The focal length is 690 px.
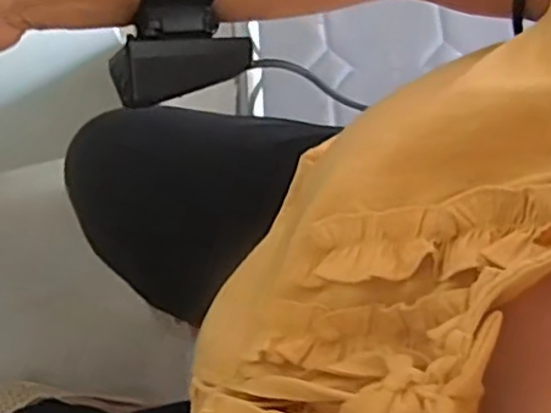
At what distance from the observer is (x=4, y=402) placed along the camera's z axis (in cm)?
100.9

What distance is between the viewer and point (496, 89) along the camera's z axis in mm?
224

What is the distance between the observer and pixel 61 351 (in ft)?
3.786

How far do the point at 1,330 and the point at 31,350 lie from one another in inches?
2.18

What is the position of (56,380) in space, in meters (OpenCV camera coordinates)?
(-0.349, 0.280, 1.135)

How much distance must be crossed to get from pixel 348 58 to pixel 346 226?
0.489m

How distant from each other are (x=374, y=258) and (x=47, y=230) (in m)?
1.028

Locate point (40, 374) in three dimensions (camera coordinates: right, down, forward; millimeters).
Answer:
(-374, 269, 1133)

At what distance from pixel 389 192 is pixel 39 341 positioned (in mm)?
1007

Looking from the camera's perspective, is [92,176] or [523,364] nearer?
[523,364]

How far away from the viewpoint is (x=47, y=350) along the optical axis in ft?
3.770

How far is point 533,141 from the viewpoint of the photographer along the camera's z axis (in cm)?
21.4

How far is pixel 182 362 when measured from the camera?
1168mm

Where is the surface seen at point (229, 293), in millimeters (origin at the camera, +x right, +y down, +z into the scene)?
(-31, 60, 476)

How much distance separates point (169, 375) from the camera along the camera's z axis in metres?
1.163

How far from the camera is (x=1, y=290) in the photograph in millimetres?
1157

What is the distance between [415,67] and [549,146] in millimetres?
548

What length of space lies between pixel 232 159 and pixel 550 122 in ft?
1.423

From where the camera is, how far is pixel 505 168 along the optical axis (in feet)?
0.744
